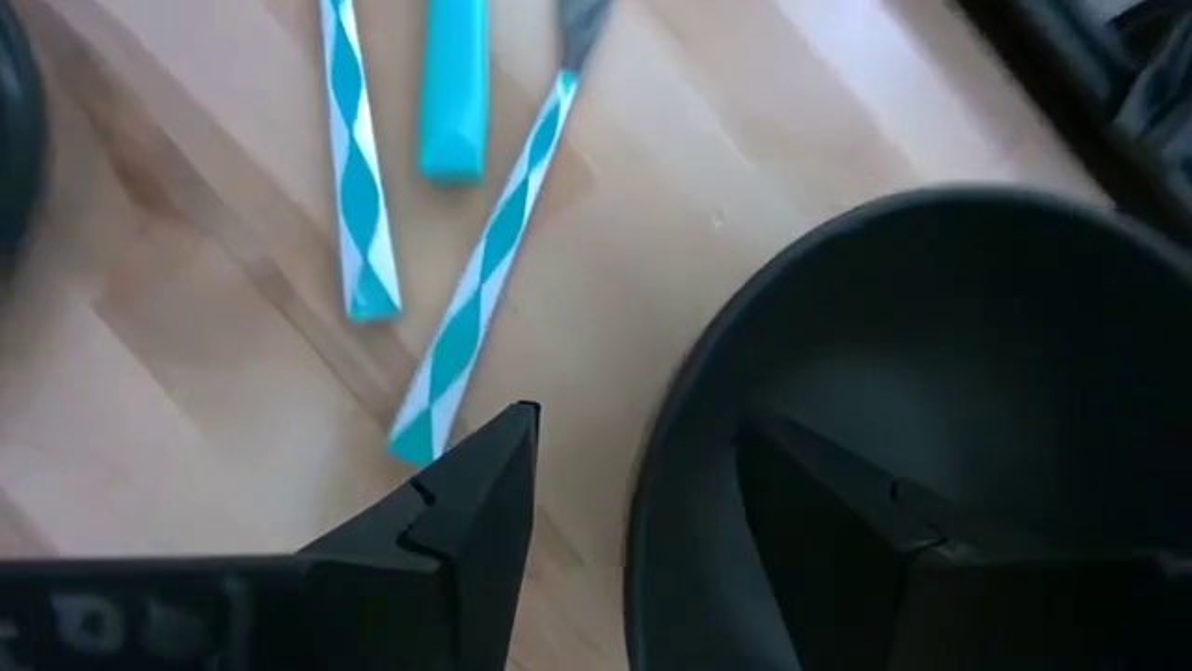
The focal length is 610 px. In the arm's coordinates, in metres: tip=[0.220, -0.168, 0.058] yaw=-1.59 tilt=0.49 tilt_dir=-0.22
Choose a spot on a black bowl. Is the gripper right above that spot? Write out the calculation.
Black bowl: pixel (969, 336)
Going straight down, the gripper lands at: (595, 425)
Error right in the image: about 0.097 m
Error up in the image: about 0.025 m
Image right, in the arm's axes = (cos(yaw), sin(yaw)) = (cos(-1.59), sin(-1.59)) = (-0.019, -1.000)
Image up, in the arm's axes = (-sin(yaw), cos(yaw)) = (1.000, -0.019)
Move = error right * image right + error up * image up = 0.097 * (-0.019, -1.000) + 0.025 * (1.000, -0.019) = (0.023, -0.097) m
Target = tip + move = (0.220, -0.168) + (0.023, -0.097) = (0.243, -0.265) m
Distance to move = sqrt(0.023^2 + (-0.097)^2) = 0.100 m
Lined up (within 0.02 m)? 0.100 >= 0.02, so no
